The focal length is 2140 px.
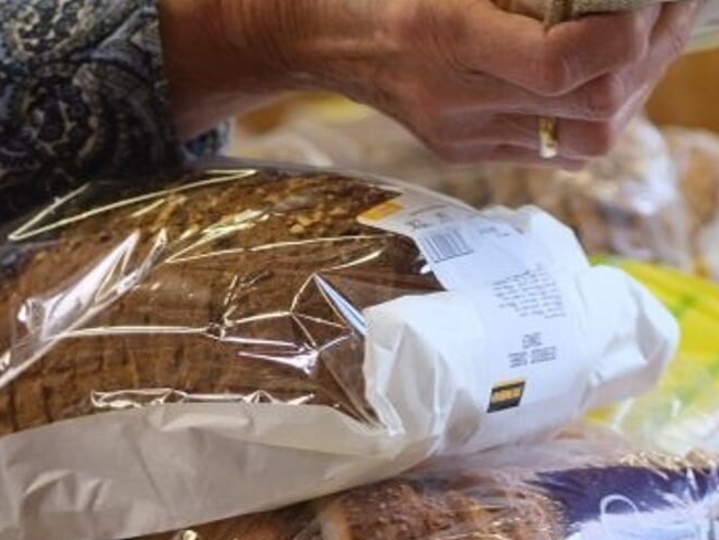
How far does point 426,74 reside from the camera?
3.12 feet

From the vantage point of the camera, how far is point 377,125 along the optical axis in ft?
4.50

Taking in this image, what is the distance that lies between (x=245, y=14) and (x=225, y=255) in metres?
0.12

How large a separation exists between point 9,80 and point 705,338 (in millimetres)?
406

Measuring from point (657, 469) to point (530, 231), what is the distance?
12 cm

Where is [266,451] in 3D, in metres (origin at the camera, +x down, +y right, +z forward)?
(0.07, -0.04, 0.88)

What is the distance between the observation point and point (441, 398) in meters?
0.86

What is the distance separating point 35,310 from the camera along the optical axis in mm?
951

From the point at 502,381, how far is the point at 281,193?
16cm

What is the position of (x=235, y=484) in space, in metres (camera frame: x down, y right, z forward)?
(0.09, -0.05, 0.89)

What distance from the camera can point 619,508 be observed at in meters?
0.89

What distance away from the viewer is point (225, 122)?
1.05 meters

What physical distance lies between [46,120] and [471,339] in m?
0.24

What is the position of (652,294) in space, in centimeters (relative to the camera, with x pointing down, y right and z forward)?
(1, 15, 110)

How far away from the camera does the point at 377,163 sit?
1322 millimetres

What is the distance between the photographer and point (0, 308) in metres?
0.96

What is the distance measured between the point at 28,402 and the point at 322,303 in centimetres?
14

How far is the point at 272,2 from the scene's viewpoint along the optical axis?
0.98 metres
